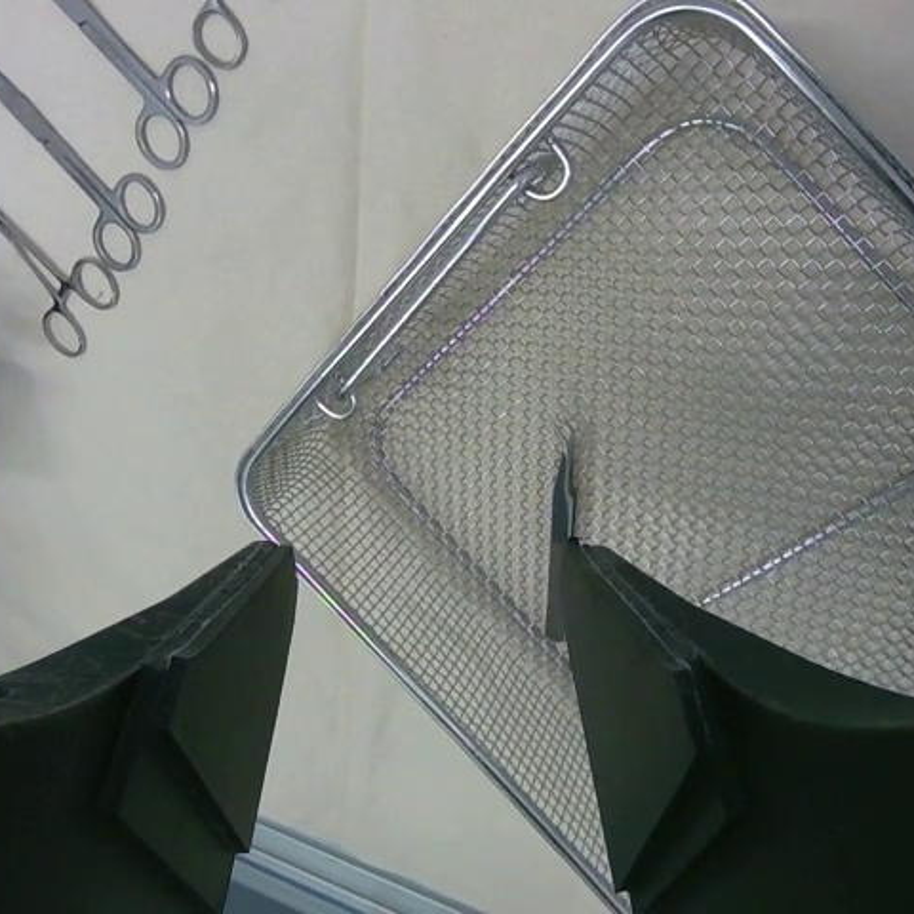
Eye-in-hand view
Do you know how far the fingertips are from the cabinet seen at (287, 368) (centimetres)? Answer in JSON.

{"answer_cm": null}

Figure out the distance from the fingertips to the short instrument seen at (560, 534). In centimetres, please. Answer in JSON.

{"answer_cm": 19.5}

